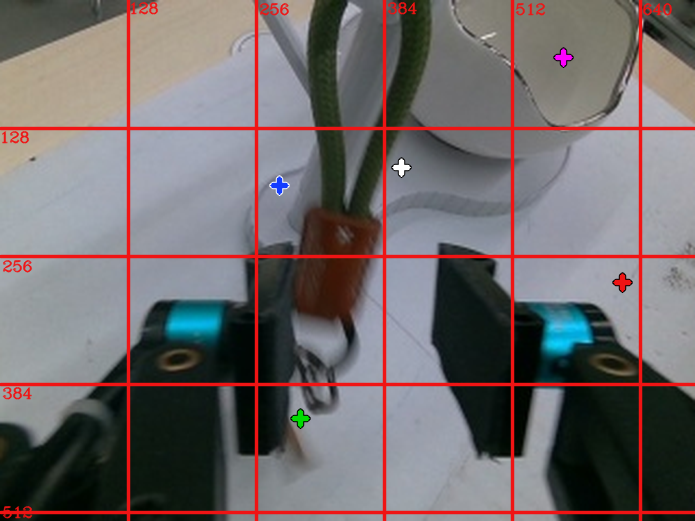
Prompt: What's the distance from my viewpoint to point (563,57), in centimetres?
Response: About 27.6 cm

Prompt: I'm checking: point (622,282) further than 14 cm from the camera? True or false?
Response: True

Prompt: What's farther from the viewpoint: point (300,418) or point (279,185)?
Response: Point (279,185)

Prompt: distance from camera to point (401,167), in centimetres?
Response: About 26.2 cm

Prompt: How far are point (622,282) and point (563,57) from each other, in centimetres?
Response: About 13.8 cm

